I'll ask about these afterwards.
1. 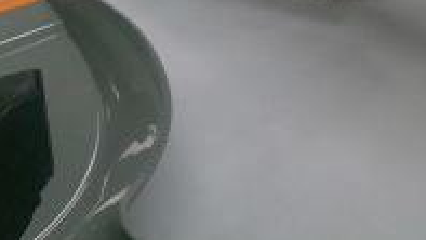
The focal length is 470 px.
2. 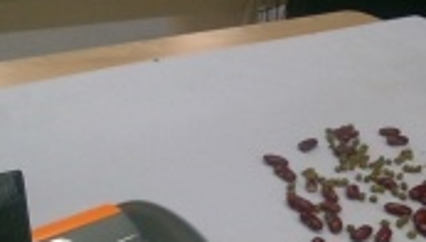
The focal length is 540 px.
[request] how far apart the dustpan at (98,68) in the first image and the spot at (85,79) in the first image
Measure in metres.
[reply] About 0.008 meters
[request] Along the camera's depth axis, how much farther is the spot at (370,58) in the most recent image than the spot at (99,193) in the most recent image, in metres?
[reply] About 0.254 meters
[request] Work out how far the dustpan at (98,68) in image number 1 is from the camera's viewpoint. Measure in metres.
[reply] About 0.214 meters
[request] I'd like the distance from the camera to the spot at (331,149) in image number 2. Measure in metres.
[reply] About 0.364 meters
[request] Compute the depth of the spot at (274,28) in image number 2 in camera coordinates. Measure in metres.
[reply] About 0.669 meters
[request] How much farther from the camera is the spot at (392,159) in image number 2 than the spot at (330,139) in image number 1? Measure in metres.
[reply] 0.137 meters
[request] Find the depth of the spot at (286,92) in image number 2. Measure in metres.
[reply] About 0.448 meters
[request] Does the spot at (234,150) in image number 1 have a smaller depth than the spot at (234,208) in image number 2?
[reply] Yes
